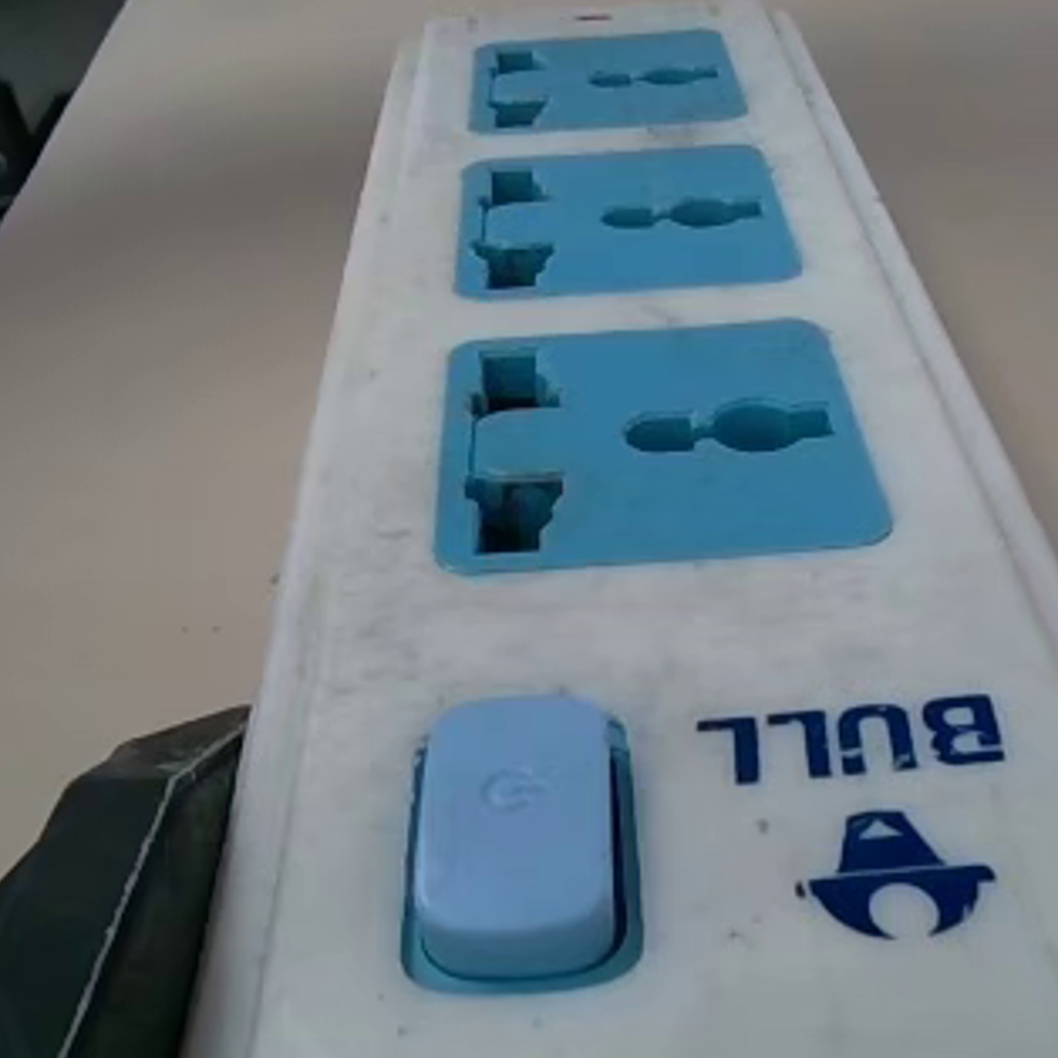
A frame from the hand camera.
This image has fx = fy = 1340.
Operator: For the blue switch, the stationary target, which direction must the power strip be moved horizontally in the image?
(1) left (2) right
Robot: 1
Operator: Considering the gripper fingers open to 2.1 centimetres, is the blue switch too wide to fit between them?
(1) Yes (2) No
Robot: 2
